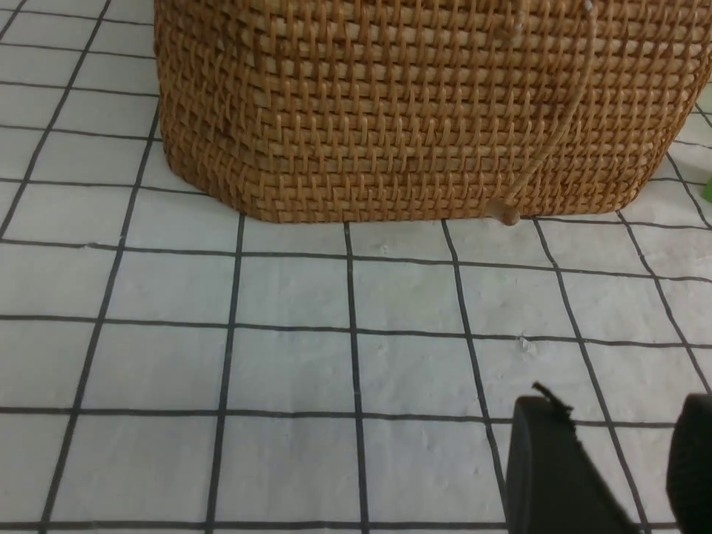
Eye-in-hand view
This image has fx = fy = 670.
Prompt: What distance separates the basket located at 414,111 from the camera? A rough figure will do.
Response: 27 cm

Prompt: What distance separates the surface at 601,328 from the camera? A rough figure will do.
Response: 28 cm

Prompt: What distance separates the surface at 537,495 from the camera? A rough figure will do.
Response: 9 cm

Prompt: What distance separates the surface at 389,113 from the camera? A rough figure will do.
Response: 27 cm

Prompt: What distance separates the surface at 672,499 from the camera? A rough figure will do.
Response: 11 cm

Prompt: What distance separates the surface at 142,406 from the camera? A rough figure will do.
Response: 23 cm

